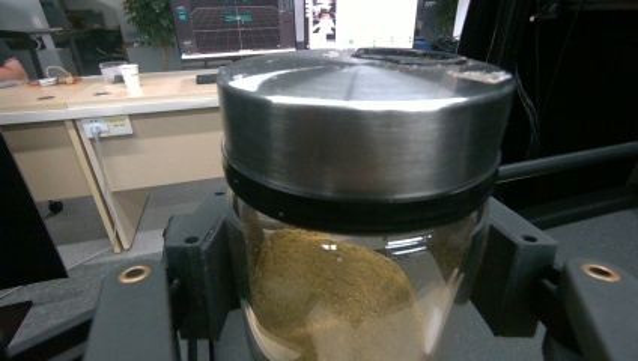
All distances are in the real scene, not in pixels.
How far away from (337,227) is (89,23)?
4.656 m

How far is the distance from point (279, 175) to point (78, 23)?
4.708 m

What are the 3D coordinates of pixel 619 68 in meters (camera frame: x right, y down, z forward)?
(0.847, -0.319, 0.917)

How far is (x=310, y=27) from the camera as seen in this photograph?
2036mm

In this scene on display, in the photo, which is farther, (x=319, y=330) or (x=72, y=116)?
(x=72, y=116)

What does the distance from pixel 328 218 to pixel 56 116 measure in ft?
4.874

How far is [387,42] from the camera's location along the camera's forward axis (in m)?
1.670

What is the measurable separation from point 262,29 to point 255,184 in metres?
2.156

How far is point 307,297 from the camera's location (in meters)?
0.068

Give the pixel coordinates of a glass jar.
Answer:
[361,187]

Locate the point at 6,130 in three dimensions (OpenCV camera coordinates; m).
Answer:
(-1.140, -0.187, 1.185)

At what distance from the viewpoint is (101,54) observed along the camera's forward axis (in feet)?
11.866

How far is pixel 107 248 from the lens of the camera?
153.9 cm

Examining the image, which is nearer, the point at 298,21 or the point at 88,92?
the point at 88,92

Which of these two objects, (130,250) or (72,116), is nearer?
(72,116)

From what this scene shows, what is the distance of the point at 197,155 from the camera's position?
1382 mm

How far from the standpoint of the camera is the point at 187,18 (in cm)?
182.9

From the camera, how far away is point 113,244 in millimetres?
1497
